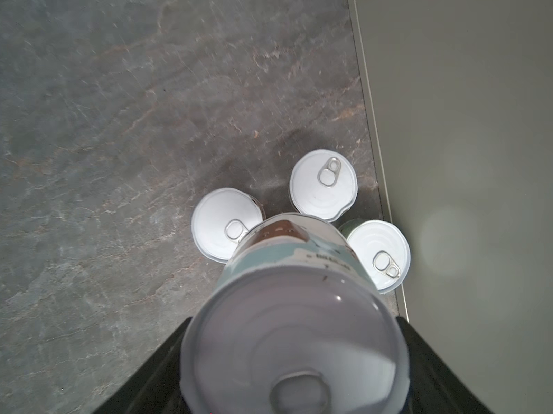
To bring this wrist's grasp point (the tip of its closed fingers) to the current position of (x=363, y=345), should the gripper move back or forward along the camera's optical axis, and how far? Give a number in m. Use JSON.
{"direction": "back", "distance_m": 0.024}

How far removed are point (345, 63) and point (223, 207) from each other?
0.250 meters

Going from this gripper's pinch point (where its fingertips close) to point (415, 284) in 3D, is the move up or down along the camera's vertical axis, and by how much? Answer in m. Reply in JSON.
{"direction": "down", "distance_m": 0.035}

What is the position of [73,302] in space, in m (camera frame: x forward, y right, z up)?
(0.319, -0.255, -0.112)

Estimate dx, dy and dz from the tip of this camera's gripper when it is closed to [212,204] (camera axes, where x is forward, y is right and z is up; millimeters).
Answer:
(160, -74, 51)

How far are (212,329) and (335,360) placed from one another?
0.039 m

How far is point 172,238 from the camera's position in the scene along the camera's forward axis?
1.039ft

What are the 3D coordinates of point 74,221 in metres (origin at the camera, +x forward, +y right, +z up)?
(0.320, -0.258, -0.017)

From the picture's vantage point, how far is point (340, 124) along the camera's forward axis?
1.026 ft

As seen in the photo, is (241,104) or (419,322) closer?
(419,322)

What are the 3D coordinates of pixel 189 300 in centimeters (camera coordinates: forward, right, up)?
(31.5, -11.1, -11.3)

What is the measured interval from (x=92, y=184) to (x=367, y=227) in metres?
0.350

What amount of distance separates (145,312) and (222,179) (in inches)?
7.38

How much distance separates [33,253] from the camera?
32.1cm

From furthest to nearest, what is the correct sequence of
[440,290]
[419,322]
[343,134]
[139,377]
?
[343,134] → [419,322] → [440,290] → [139,377]

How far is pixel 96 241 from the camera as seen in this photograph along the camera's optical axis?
1.047ft

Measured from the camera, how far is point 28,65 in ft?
1.068

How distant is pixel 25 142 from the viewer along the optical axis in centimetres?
32.4

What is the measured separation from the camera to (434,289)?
0.223 metres

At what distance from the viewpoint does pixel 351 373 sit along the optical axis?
72 mm

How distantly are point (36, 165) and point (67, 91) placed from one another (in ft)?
0.326

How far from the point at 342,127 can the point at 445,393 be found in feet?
0.981

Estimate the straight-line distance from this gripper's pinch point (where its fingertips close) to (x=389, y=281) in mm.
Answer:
196

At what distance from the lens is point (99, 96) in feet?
1.057

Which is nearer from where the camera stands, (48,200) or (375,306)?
(375,306)

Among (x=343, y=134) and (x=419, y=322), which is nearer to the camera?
(x=419, y=322)

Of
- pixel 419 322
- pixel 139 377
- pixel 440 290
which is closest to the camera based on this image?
pixel 139 377
